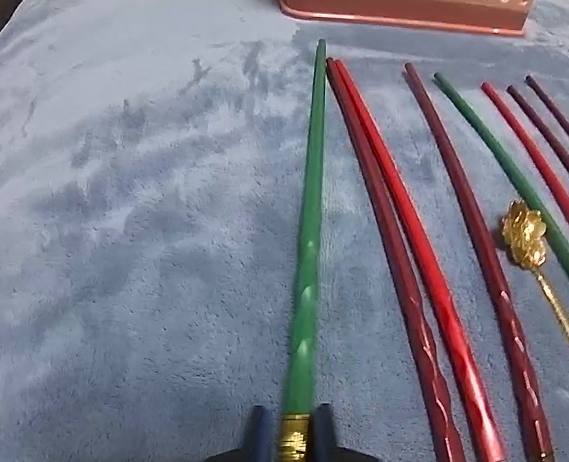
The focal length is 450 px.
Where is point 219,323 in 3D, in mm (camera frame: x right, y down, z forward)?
(-20, 29, 138)

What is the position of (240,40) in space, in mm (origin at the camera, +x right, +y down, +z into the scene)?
(-24, -109, 240)

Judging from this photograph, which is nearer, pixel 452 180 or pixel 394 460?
pixel 394 460

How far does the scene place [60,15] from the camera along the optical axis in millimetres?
266

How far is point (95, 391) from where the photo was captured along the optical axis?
0.121 meters

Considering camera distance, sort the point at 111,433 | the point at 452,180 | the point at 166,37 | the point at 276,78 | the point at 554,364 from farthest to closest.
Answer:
1. the point at 166,37
2. the point at 276,78
3. the point at 452,180
4. the point at 554,364
5. the point at 111,433

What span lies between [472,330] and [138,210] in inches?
5.04

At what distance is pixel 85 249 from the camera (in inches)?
5.87

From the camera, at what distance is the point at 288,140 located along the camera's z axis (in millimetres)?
191

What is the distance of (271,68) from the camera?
22.3 centimetres

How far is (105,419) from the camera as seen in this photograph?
117 millimetres

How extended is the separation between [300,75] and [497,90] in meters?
0.115

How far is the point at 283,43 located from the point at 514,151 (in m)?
0.136

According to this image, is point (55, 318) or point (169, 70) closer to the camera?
point (55, 318)

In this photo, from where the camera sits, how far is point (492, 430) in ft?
0.398

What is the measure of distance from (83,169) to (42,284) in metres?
0.055

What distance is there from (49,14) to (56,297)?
0.803 ft

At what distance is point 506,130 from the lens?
21.3cm

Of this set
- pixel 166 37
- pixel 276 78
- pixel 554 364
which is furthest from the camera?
pixel 166 37

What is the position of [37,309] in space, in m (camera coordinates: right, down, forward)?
(-0.083, 0.024, 0.134)

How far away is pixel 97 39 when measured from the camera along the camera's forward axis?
24.1 centimetres

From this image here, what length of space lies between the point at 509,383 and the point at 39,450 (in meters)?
0.155
